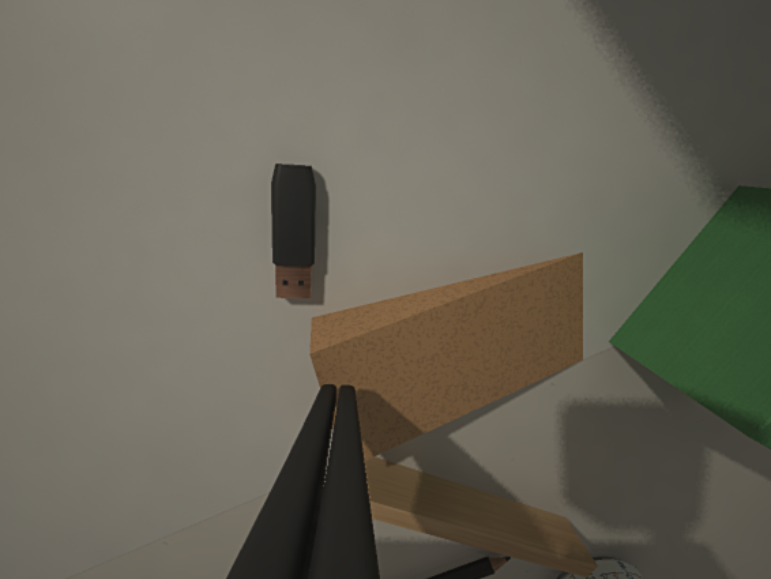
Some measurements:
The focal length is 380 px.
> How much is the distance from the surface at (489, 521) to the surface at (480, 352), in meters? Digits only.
0.08
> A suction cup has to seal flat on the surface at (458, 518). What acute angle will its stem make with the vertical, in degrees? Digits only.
89
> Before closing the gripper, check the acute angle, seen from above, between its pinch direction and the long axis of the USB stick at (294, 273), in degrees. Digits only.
87
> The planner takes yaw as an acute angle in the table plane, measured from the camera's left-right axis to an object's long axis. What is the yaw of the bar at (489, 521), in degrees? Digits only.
28
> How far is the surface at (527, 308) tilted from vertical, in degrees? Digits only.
76
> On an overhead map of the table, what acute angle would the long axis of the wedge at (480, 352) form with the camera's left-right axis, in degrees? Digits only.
11
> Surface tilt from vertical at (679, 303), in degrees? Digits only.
0
